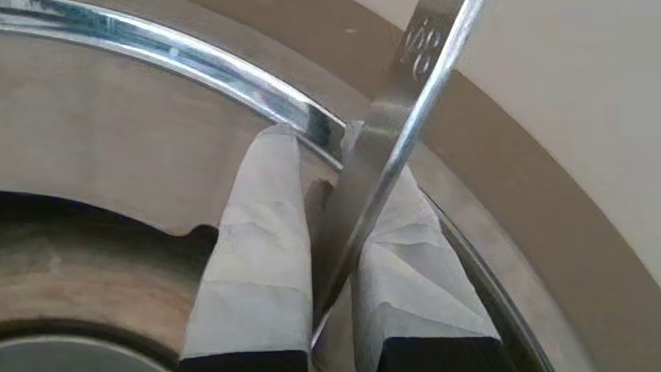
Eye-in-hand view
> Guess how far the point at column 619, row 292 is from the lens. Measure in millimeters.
That's 162 mm.
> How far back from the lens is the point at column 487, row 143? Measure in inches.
Its depth is about 6.9 in.
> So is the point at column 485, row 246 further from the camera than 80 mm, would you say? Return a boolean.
true
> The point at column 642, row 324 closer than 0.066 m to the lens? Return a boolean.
false
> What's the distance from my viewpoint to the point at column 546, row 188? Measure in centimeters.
17.3 cm from the camera.
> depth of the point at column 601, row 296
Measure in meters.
0.159 m, roughly.
